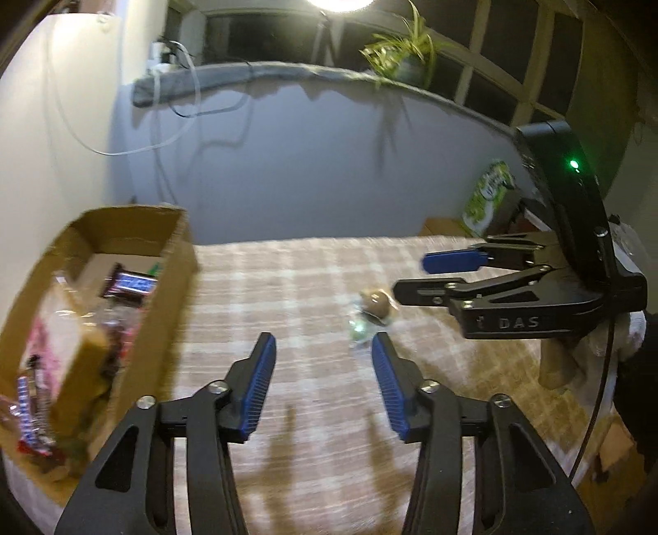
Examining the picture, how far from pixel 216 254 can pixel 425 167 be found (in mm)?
706

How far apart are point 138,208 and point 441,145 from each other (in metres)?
0.793

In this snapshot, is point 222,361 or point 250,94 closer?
point 222,361

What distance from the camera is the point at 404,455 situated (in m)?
0.146

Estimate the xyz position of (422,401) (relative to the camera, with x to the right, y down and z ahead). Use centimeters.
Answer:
(3.3, 4.3, 7.4)

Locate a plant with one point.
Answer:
(398, 49)

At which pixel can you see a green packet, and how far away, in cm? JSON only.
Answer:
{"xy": [489, 193], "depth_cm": 73.2}

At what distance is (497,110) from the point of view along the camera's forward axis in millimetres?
1167

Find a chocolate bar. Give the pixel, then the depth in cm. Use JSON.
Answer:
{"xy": [129, 284], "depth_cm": 17.5}

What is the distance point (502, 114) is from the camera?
1.197 meters

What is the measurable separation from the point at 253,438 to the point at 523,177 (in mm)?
1262

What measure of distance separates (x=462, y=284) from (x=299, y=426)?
14.3cm

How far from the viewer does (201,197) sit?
24.37 inches

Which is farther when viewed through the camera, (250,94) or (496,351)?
(250,94)

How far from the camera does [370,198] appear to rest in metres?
0.758

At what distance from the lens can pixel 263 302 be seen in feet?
0.741

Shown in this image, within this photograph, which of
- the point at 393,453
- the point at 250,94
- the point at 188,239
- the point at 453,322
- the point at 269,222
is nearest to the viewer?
the point at 393,453

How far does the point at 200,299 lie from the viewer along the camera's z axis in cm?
21.4

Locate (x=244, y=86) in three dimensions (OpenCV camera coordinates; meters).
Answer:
(-0.182, -0.427, 0.441)

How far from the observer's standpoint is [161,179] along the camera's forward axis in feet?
1.780
